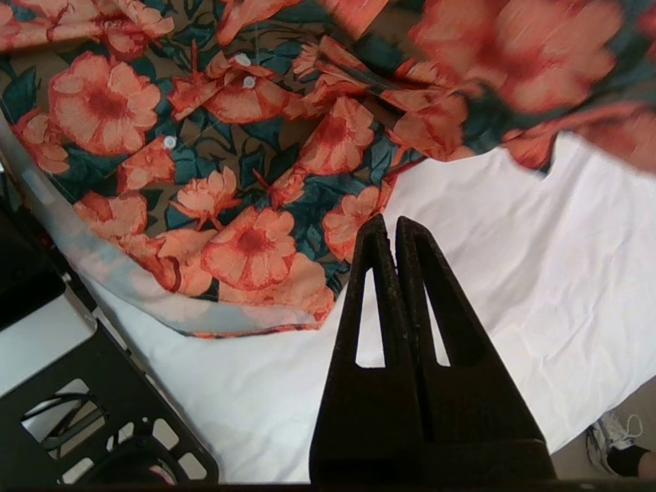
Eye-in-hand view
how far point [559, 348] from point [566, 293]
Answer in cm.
approximately 7.1cm

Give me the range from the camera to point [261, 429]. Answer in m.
approximately 0.483m

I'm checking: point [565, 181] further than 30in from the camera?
no

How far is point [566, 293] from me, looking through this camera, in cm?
approximately 54.1cm

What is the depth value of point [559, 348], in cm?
approximately 53.9cm

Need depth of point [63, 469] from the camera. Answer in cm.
approximately 42.0cm

